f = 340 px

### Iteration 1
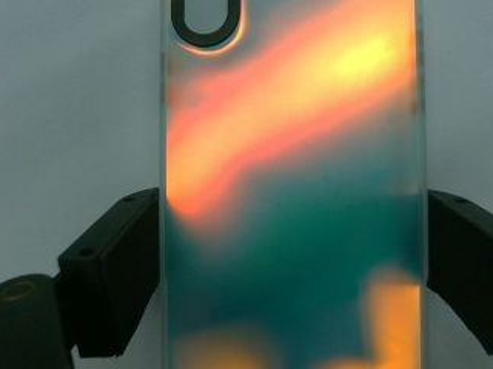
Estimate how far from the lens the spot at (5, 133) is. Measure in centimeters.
10.8 centimetres

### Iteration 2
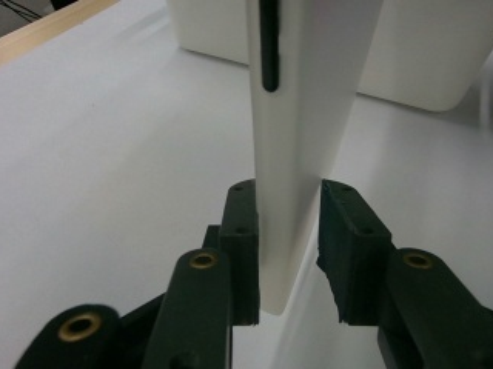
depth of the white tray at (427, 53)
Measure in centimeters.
22.4 centimetres
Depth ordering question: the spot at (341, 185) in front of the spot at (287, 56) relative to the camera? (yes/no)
No

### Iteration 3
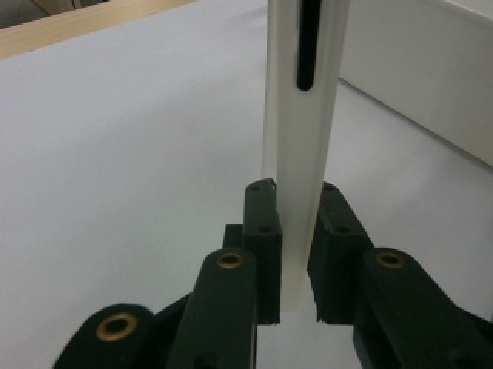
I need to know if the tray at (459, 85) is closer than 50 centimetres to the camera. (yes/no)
Yes
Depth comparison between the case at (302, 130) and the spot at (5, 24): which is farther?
The spot at (5, 24)
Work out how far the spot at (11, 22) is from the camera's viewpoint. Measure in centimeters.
162.8 centimetres
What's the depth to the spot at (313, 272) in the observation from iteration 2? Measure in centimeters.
17.8 centimetres

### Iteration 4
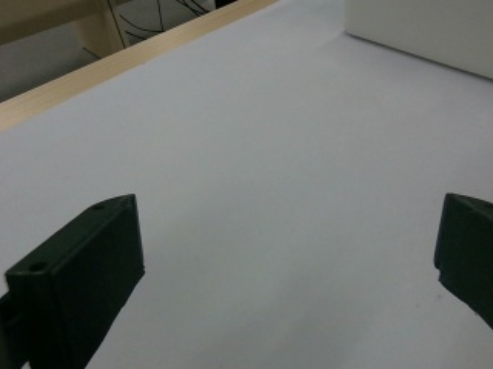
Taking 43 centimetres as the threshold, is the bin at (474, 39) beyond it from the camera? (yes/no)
No
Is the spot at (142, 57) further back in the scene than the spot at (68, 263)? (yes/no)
Yes
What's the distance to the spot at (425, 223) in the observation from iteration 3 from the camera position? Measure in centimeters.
21.5 centimetres
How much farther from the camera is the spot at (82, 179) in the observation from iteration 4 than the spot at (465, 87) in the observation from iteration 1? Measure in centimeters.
17.1 centimetres
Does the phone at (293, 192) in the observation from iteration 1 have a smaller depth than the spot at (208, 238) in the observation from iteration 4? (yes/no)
Yes
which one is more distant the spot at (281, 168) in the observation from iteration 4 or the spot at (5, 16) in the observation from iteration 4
The spot at (5, 16) in the observation from iteration 4
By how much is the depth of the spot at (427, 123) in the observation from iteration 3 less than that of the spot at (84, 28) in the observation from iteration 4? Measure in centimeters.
151.4 centimetres
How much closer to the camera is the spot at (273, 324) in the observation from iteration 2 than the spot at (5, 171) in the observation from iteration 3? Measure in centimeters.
6.2 centimetres
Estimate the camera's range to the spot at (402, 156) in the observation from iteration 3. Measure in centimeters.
25.4 centimetres
